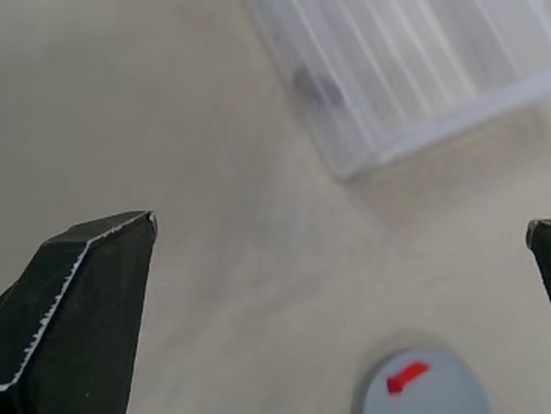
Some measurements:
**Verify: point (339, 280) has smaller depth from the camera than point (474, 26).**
yes

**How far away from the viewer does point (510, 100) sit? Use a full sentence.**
Relative to the camera, point (510, 100) sits at a depth of 23.7 cm.

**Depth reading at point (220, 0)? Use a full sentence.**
Point (220, 0) appears at a camera distance of 21.9 cm.

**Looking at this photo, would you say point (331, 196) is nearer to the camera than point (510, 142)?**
yes

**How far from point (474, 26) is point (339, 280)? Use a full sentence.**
distance from point (339, 280) to point (474, 26) is roughly 13.3 cm

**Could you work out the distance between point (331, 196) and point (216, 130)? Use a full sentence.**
The segment joining point (331, 196) and point (216, 130) has a length of 4.5 cm.

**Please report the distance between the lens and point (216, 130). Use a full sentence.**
The estimated depth of point (216, 130) from the camera is 20.2 cm.

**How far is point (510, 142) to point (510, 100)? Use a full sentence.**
The straight-line distance between point (510, 142) and point (510, 100) is 1.7 cm.

